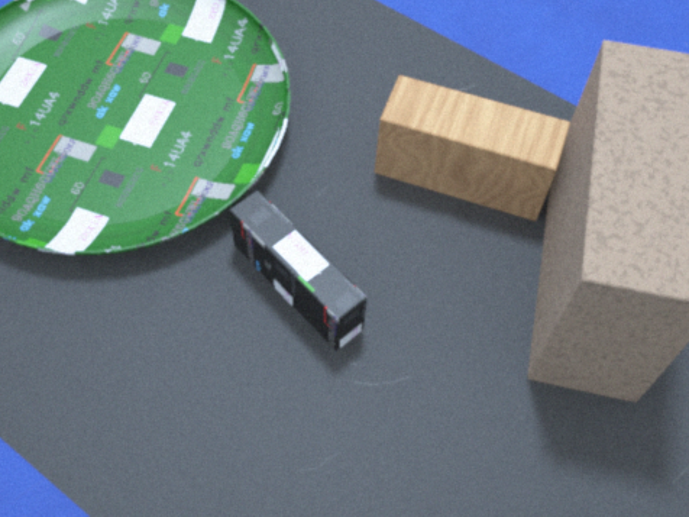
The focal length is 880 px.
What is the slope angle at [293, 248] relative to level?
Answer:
About 0 degrees.
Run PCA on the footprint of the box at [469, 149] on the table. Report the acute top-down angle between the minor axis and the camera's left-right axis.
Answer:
About 74 degrees.
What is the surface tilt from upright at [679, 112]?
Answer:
About 90 degrees.
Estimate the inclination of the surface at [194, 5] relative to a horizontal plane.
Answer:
About 25 degrees.
